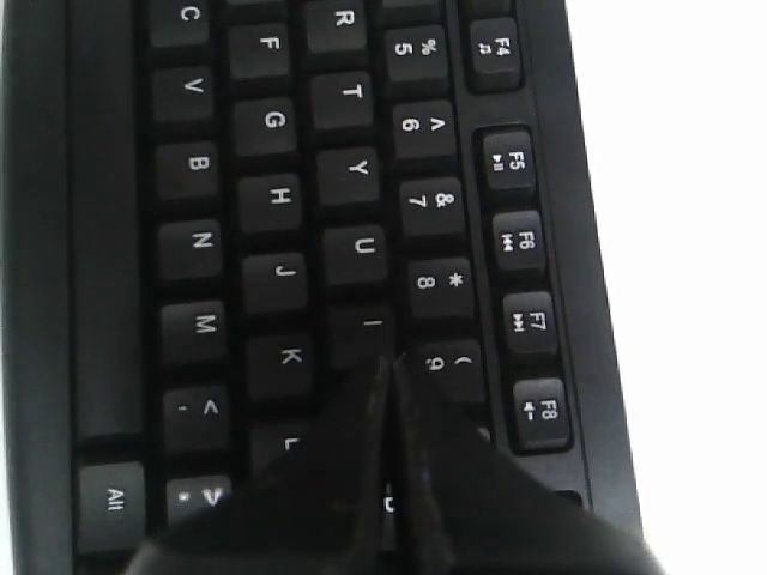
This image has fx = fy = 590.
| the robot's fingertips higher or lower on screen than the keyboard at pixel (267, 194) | lower |
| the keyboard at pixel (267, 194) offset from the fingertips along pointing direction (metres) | 0.032 |
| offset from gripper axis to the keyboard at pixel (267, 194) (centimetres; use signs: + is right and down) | [-2.7, -4.1] |
